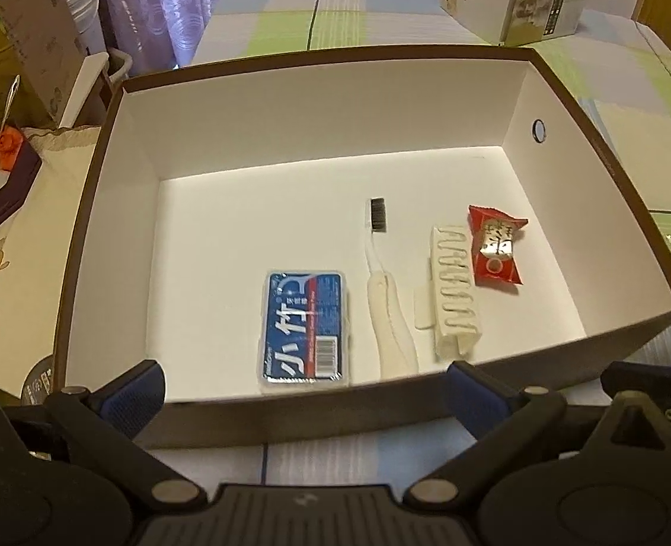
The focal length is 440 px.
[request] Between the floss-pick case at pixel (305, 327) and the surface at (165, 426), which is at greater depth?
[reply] The floss-pick case at pixel (305, 327)
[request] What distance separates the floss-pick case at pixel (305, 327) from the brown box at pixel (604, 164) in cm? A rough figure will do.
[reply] Roughly 24 cm
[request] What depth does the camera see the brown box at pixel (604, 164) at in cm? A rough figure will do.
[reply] Roughly 26 cm
